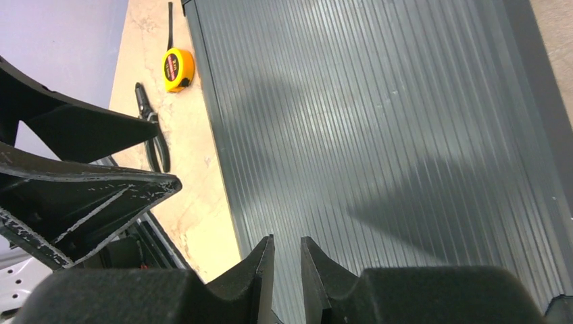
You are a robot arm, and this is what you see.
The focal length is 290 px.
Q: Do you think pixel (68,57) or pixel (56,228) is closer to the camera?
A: pixel (56,228)
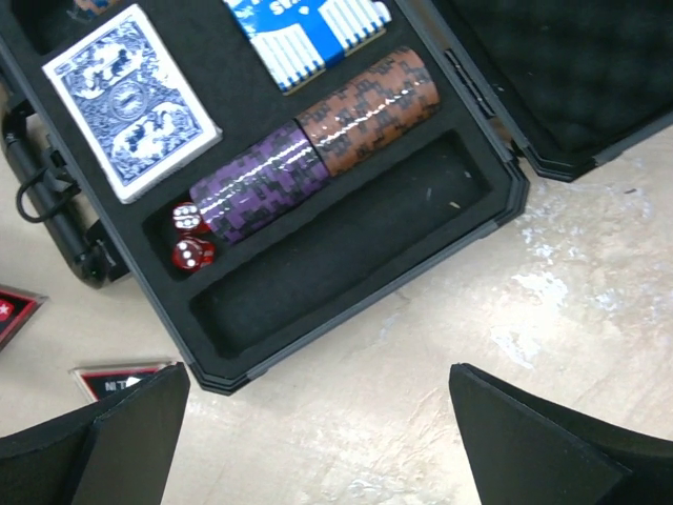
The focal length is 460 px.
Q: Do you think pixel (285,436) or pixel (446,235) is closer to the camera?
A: pixel (446,235)
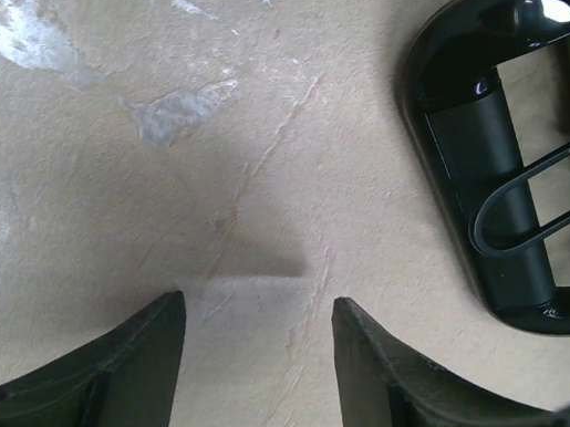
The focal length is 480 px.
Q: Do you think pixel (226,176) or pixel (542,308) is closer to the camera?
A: pixel (226,176)
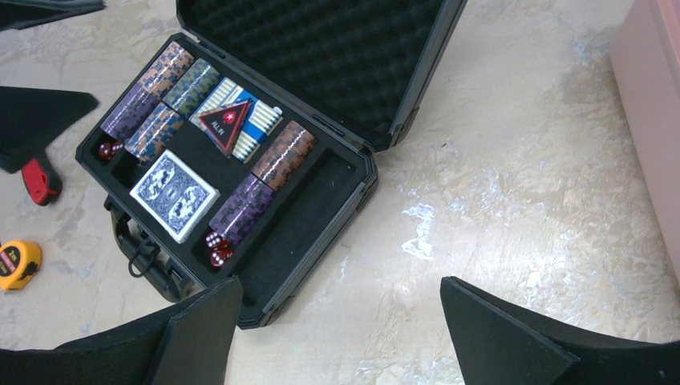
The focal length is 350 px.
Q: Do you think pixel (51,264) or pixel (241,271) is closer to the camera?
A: pixel (241,271)
